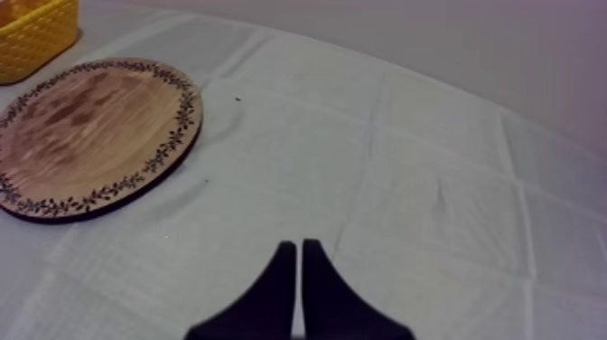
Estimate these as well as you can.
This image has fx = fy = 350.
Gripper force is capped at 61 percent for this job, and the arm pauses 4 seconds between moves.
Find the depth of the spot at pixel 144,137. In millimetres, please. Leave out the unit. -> 335
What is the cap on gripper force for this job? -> The gripper force is capped at 61 percent.
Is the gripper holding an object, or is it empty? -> It looks empty
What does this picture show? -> A dark gripper points over a table covered with a creased whitish cloth, with a round wooden board with a leafy border and part of a yellow basket at the left.
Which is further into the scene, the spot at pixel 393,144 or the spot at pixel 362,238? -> spot at pixel 393,144
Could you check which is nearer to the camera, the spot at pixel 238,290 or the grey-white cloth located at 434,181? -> spot at pixel 238,290
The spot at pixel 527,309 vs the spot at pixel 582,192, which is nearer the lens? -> spot at pixel 527,309
